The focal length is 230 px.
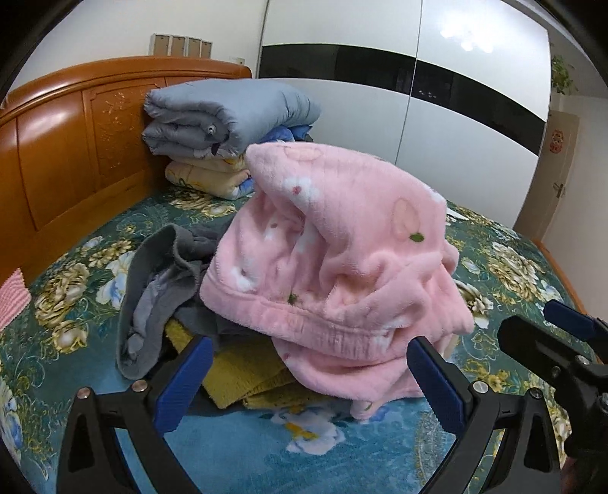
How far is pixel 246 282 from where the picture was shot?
216 millimetres

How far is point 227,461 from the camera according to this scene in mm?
212

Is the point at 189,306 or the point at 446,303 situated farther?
the point at 189,306

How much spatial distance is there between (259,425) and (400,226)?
30.5 centimetres

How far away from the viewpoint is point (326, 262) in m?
0.205

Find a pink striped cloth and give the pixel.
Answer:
[11,300]

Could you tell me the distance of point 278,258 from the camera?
22.1 centimetres

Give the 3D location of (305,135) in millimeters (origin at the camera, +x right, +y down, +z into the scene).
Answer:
(-8, -635, 1003)

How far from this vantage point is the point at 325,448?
0.801 ft

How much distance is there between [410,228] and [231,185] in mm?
683

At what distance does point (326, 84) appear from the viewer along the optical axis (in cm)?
114.9

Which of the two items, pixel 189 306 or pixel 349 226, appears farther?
pixel 189 306

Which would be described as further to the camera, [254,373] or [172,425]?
[254,373]

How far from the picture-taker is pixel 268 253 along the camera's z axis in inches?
8.63

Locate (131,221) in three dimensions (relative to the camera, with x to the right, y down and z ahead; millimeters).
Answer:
(-581, -150, 603)

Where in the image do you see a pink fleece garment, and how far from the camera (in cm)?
(342, 258), 19.7 cm

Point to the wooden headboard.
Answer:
(68, 152)

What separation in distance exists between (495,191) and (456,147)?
40.6cm

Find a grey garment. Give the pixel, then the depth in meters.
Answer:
(160,281), 0.263 meters

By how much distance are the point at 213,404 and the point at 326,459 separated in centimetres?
17.1

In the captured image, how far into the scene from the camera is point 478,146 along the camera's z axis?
40.50 inches
